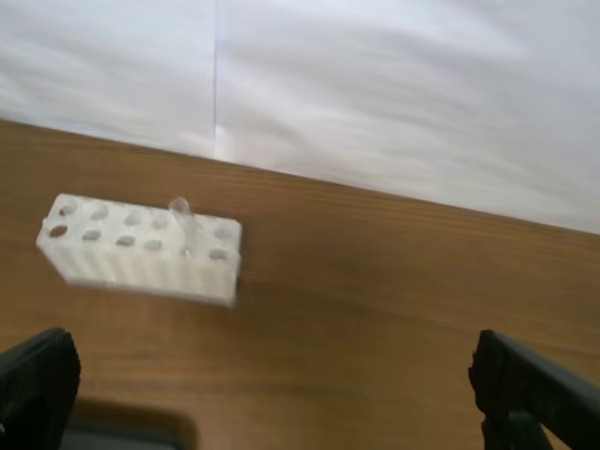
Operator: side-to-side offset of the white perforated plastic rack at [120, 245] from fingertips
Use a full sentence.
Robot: Compared with the fingertips, the white perforated plastic rack sits off to the side by 0.146 metres left.
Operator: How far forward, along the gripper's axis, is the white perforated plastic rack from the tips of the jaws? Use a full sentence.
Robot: The along-axis distance from the fingertips to the white perforated plastic rack works out to 0.250 metres.
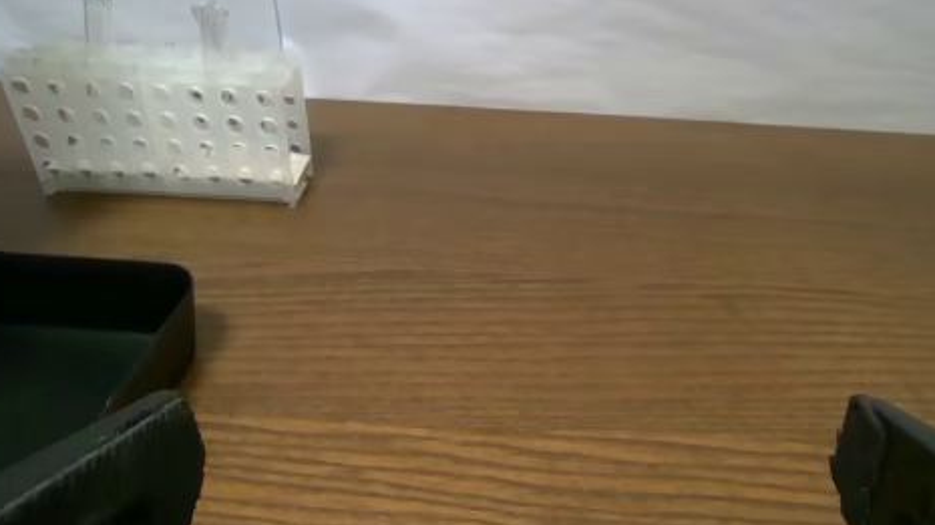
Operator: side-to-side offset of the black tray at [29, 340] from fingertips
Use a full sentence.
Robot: Compared with the fingertips, the black tray sits off to the side by 0.255 metres left.
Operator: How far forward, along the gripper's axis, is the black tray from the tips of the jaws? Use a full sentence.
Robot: The along-axis distance from the fingertips to the black tray works out to 0.192 metres.
